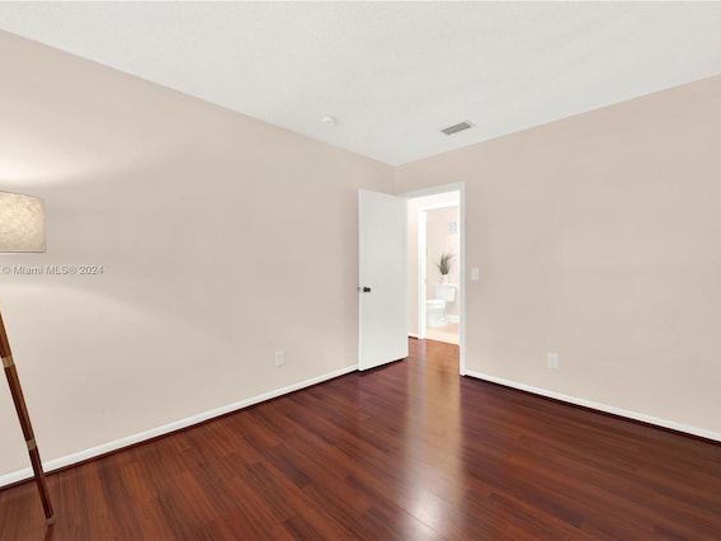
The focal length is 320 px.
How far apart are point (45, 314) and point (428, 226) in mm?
6706

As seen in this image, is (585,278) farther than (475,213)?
No

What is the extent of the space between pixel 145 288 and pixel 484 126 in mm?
3226

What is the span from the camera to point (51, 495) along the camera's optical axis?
5.51 ft

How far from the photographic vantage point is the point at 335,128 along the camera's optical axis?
3.07 m

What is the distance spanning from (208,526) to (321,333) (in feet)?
6.44

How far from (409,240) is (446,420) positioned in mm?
3170

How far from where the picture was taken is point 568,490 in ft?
5.97

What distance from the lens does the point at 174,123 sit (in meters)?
2.33

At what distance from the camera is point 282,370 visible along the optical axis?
119 inches

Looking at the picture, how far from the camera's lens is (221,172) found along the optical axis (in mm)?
2587

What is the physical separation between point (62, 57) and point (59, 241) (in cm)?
114

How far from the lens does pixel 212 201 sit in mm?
2536

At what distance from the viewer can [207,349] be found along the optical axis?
2506 mm

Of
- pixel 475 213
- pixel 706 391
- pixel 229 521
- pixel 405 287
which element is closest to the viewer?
pixel 229 521

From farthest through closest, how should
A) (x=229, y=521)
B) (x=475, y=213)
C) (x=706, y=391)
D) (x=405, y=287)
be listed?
(x=405, y=287), (x=475, y=213), (x=706, y=391), (x=229, y=521)

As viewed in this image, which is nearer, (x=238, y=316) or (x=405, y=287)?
(x=238, y=316)

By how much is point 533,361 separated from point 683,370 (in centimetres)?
100

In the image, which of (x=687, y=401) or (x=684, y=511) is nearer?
(x=684, y=511)

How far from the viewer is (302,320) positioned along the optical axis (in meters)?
3.18

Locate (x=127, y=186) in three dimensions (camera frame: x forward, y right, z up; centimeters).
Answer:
(212, -162, 58)

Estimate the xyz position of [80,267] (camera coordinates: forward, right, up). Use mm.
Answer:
(1944, -1788, 21)

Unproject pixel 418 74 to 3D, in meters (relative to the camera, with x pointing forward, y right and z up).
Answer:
(2.22, 0.39, 1.36)
